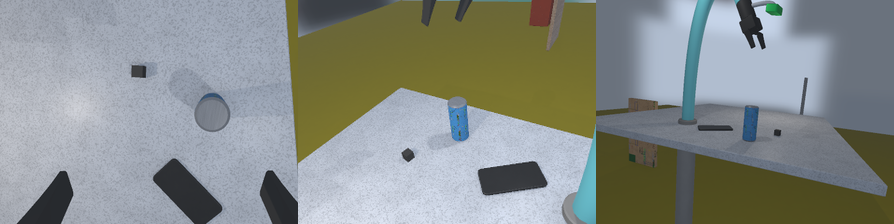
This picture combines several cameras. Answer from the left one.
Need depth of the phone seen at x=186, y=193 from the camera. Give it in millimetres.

Its depth is about 471 mm.

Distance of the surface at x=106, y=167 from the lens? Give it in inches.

About 20.8 in from the camera.

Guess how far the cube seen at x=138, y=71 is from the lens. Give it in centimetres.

44.8 cm, roughly.

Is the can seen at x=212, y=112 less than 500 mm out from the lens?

Yes.

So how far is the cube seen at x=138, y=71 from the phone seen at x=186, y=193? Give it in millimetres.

Just about 284 mm.

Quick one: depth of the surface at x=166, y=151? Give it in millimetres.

Looks like 480 mm.

